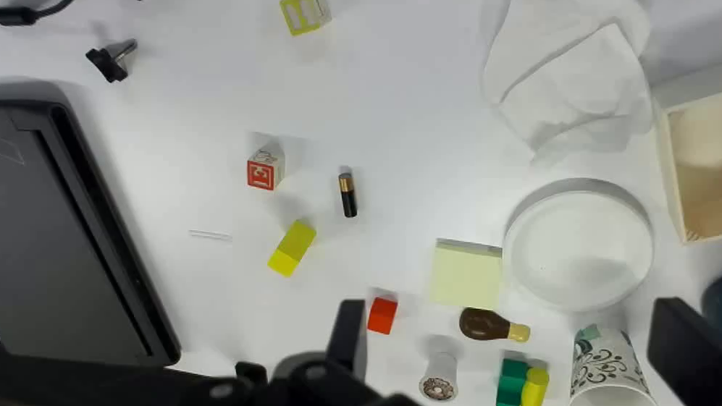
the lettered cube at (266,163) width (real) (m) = 0.04
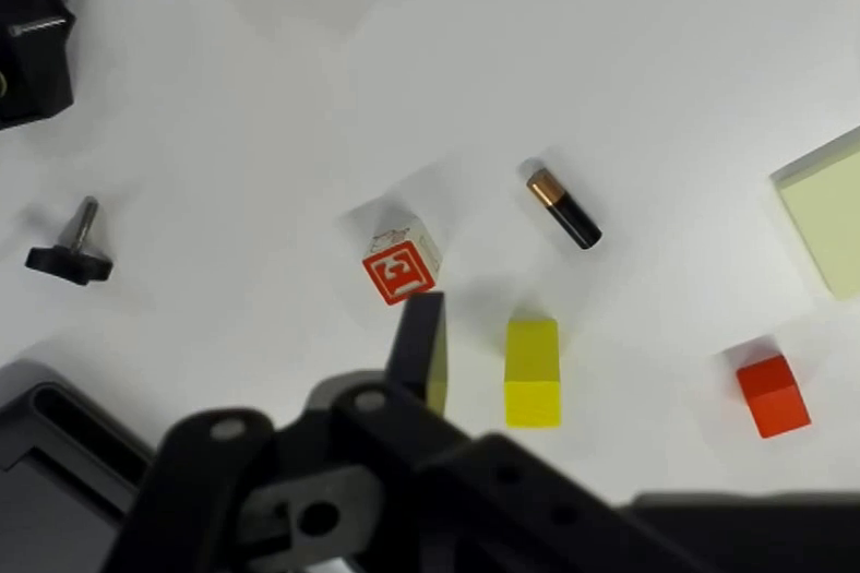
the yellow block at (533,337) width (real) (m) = 0.03
